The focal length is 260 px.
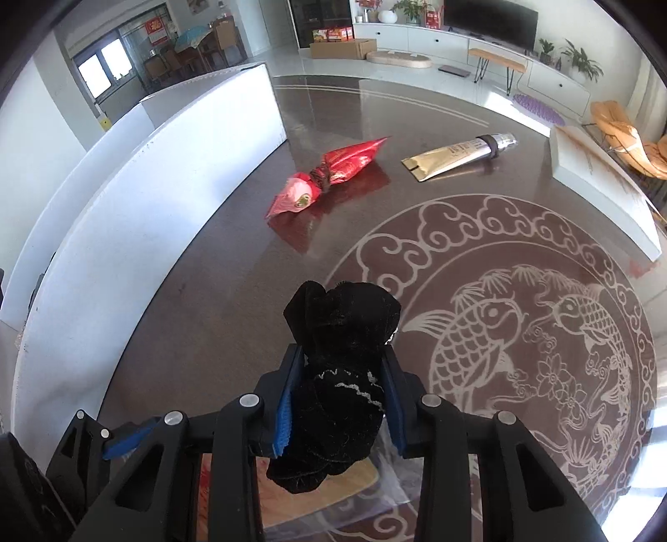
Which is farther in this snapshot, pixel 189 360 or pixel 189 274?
pixel 189 274

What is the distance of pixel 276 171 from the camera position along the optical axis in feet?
0.761

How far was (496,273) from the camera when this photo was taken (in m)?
0.158

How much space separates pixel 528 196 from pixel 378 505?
0.914 ft

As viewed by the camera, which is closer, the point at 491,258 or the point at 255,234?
the point at 491,258

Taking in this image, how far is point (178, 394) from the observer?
14.6cm

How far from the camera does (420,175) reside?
0.205 metres

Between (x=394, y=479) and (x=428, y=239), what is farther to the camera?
(x=428, y=239)

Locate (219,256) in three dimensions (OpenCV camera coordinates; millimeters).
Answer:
(-97, -24, 193)

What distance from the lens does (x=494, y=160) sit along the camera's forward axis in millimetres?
211

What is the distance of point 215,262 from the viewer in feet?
0.626

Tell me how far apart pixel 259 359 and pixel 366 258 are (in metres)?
0.098

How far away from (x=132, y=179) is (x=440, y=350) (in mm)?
236

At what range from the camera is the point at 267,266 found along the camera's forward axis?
18.3 centimetres

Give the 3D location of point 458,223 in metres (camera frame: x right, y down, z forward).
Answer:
(0.093, -0.048, 0.180)

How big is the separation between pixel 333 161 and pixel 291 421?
0.604ft

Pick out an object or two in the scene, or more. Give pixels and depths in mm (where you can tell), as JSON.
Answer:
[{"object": "gold tube", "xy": [459, 154], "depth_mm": 200}, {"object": "white box", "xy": [600, 184]}, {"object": "black velvet scrunchie", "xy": [342, 375], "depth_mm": 96}, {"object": "red foil packet", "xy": [329, 175], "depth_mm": 190}]

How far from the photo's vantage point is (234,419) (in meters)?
0.065
